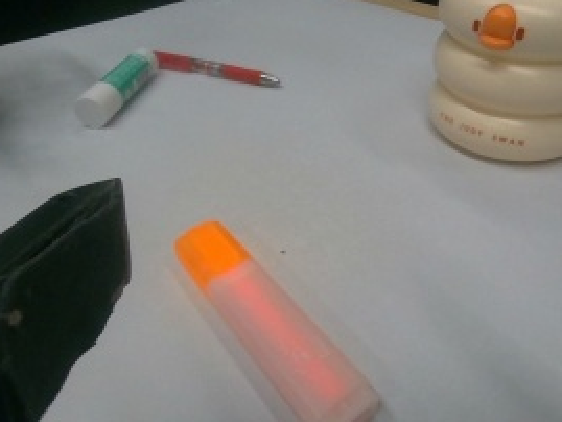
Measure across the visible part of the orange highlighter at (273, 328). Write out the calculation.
Real span ≈ 2.5 cm
Edges: (248, 352), (296, 307)
Apparent span = √((296 - 248)² + (352 - 307)²) = 66 px
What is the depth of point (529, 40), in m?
0.23
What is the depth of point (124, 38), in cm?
49.4
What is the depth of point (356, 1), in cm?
56.3
